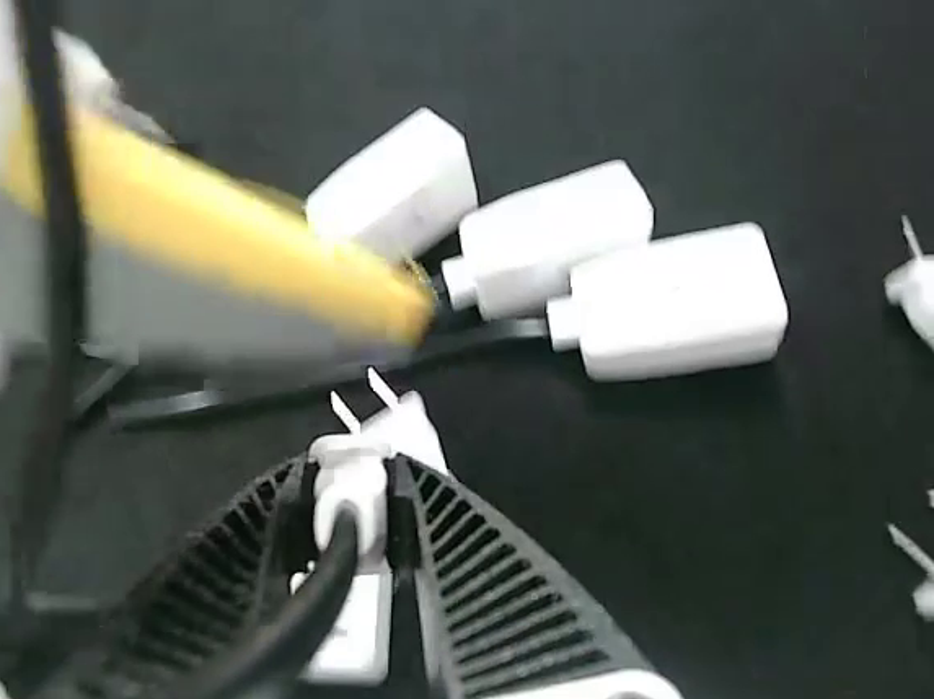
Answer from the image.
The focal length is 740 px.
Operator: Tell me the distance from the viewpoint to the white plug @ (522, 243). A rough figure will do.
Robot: 196mm
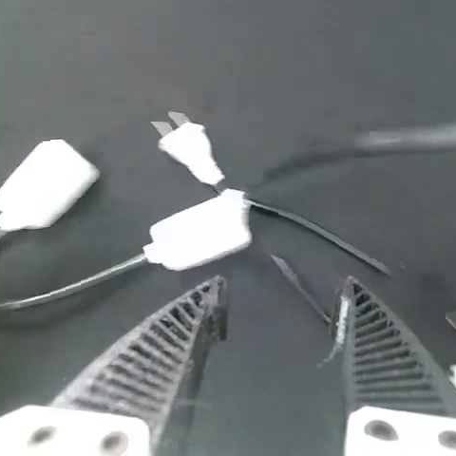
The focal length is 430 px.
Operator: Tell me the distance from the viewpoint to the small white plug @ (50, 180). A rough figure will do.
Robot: 258mm
